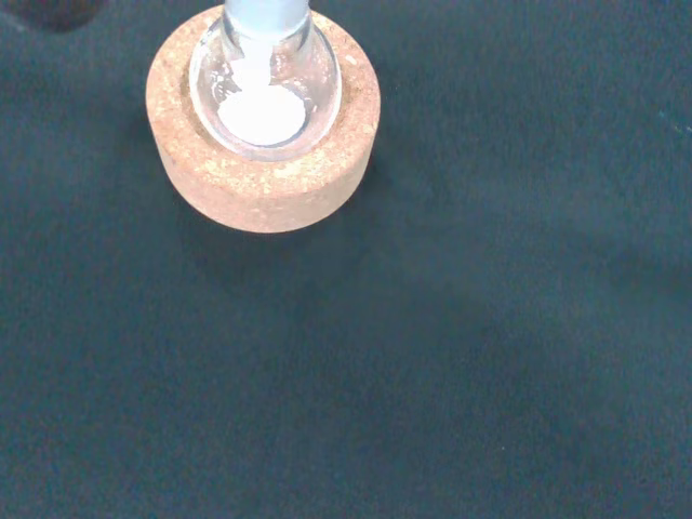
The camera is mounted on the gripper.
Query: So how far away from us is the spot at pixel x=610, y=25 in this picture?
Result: ~0.292 meters
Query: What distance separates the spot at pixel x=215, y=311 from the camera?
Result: ~0.227 meters
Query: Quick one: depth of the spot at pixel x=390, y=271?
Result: ~0.240 meters
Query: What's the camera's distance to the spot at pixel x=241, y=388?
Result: ~0.219 meters
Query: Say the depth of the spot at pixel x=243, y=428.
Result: ~0.215 meters
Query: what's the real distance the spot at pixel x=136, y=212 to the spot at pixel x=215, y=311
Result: ~0.047 meters
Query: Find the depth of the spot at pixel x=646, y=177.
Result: ~0.266 meters
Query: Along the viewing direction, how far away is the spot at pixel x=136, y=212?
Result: ~0.236 meters
